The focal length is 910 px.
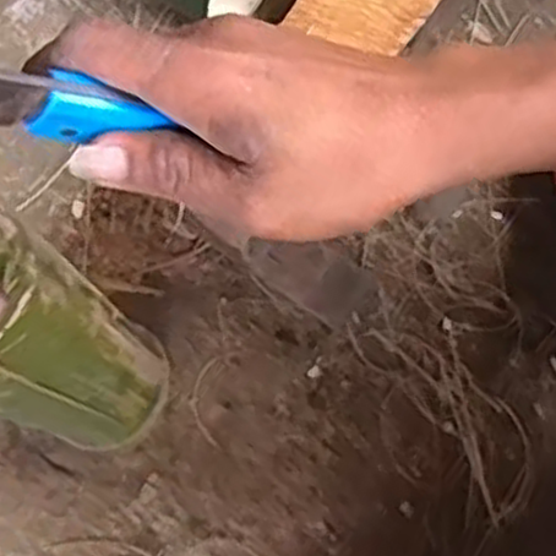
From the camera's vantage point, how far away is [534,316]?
76.1cm

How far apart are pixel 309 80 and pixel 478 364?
1.660 feet

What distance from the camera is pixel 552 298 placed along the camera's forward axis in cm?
77.4

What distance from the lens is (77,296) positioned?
0.532 metres

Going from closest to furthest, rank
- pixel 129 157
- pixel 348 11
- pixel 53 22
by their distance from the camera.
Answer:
pixel 129 157
pixel 348 11
pixel 53 22

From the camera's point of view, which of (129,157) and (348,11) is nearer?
(129,157)

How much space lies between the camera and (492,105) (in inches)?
11.54

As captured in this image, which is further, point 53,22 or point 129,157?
point 53,22

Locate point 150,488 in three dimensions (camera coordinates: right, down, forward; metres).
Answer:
(-0.098, 0.163, 0.782)

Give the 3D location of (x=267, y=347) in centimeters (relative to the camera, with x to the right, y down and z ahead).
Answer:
(-0.6, 5.6, 79.6)

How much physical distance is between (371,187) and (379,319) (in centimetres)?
50.4

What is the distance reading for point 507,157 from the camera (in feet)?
0.980

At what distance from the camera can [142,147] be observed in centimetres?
30.0

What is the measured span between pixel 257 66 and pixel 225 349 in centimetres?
52.9

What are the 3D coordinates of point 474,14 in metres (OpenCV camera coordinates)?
(0.192, -0.257, 0.856)

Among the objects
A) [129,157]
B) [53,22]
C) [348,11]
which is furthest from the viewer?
[53,22]

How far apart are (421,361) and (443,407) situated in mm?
40

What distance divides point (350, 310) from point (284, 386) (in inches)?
3.31

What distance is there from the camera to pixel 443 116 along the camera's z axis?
0.293 meters

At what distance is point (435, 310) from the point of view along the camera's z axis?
0.779 meters

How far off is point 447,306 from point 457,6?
1.005 ft

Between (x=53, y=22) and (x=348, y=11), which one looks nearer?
(x=348, y=11)

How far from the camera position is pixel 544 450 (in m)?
0.737
